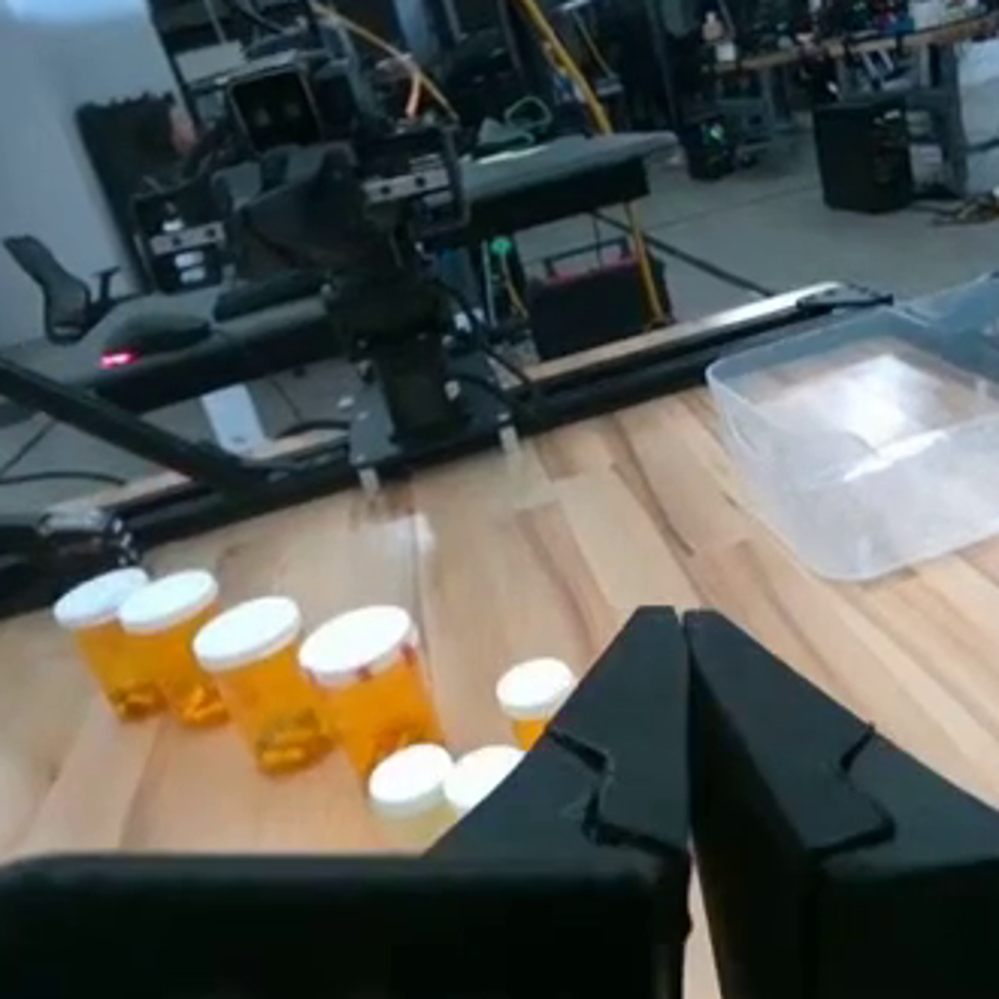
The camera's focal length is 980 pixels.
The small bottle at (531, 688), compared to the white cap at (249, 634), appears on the right side in the image.
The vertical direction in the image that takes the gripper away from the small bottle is up.
